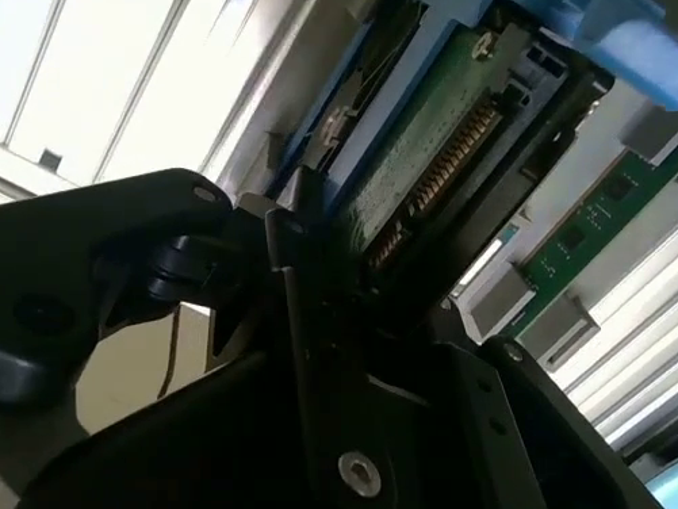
Let me know the depth of the disk at (441, 146). In millimeters, please. Just the number.
100
How far are the disk at (441, 146) and the surface at (167, 0) from each other (millimeters)? Just the number.
159
What is the depth value of the surface at (544, 283) (millimeters)? Just the number.
264
Taking the surface at (306, 344) as the closer one, how much farther is the surface at (625, 259) (millimeters)? Just the number.
206
Nearer to camera: the surface at (167, 0), or the surface at (206, 206)?
surface at (206, 206)
Depth reading at the surface at (424, 81) (millimeters)? Just the number.
120
Need depth of the surface at (629, 131) from the camera. In millimeters, please. Just the number.
244
